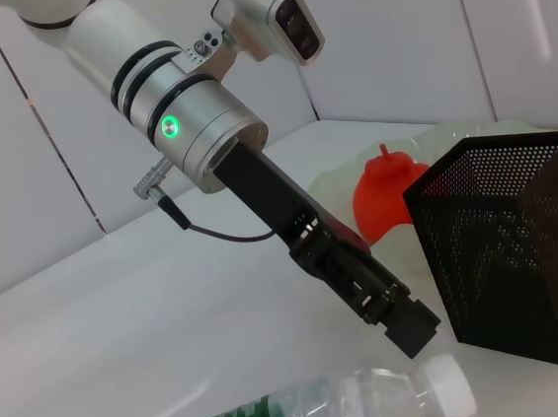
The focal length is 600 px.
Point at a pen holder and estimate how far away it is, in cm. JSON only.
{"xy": [501, 210], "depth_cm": 31.8}
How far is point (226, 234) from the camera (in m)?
0.719
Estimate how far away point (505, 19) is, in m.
0.602
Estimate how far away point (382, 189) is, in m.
0.516
